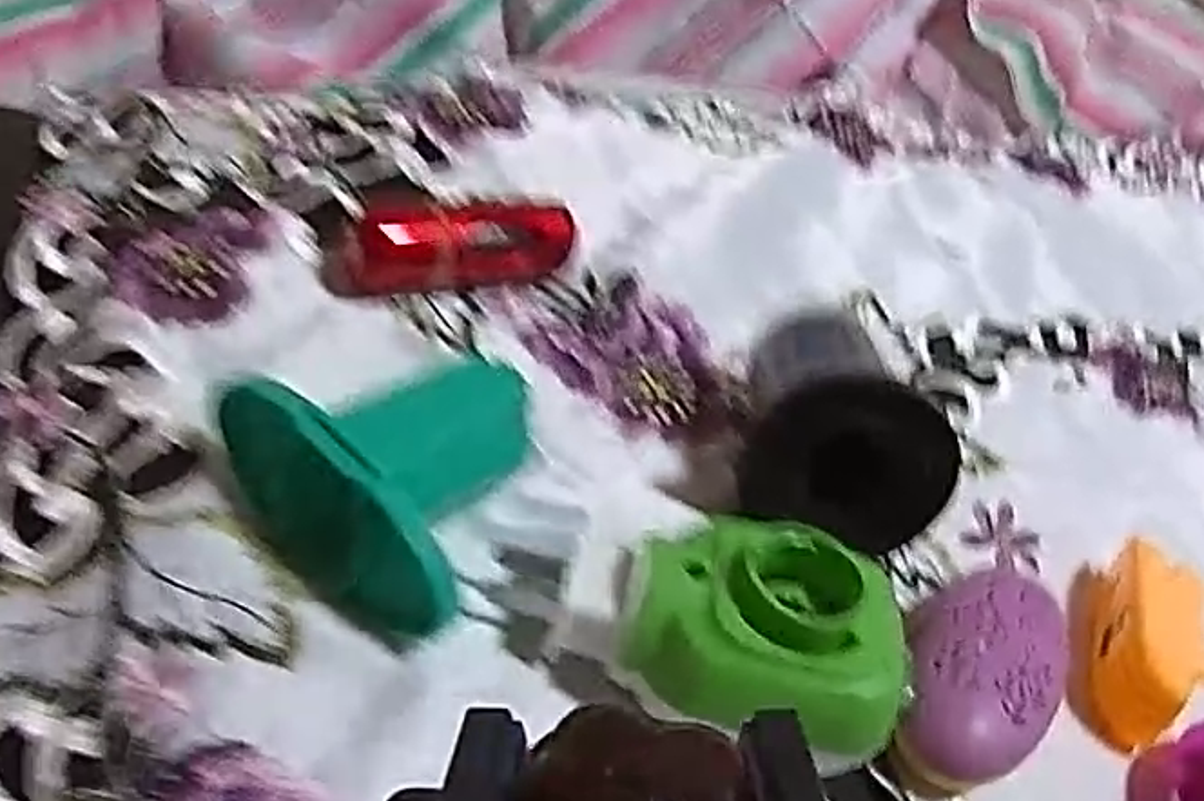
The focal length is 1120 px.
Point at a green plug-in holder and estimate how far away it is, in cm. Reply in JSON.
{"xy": [345, 493], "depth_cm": 22.2}
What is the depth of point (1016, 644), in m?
0.260
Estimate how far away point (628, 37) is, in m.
0.580
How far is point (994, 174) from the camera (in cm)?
53.5
